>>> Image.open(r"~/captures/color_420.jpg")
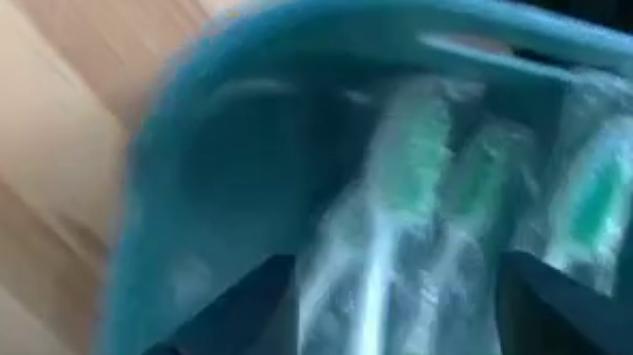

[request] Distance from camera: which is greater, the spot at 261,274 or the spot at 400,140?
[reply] spot at 400,140
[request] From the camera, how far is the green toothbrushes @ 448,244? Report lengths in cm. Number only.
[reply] 16.2
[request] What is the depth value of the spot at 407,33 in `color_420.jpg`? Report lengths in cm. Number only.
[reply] 13.8
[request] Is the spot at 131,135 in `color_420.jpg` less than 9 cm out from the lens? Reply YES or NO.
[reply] NO.
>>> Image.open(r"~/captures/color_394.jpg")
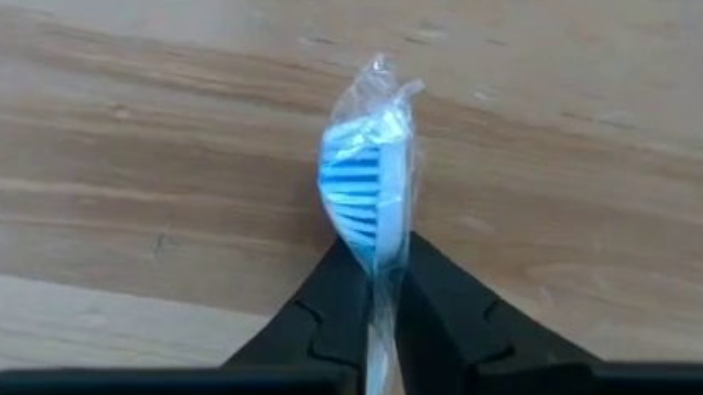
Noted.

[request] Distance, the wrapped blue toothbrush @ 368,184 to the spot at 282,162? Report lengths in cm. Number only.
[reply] 2.1
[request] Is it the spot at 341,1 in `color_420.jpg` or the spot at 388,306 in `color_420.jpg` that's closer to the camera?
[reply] spot at 341,1 in `color_420.jpg`
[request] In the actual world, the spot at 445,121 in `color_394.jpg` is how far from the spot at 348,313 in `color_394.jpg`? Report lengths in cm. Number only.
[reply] 4.7
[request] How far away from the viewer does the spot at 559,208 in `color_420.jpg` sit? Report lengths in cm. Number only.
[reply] 14.7
